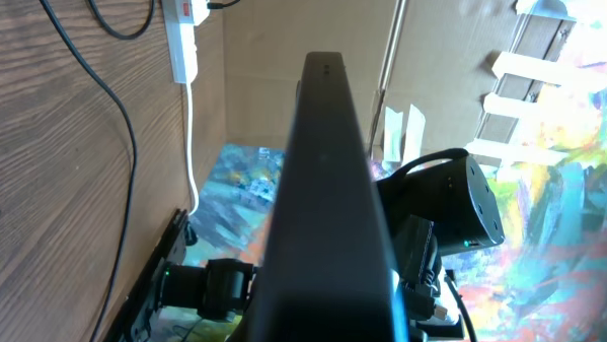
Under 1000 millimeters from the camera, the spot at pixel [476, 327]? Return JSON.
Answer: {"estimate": false}
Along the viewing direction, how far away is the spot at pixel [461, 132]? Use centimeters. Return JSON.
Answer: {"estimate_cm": 99}
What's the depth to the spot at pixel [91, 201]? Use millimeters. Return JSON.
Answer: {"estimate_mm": 357}
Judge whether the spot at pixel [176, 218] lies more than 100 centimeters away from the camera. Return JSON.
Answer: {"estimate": false}
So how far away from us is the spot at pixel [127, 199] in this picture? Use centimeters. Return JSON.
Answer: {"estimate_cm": 44}
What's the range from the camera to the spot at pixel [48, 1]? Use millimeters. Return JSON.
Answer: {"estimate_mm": 269}
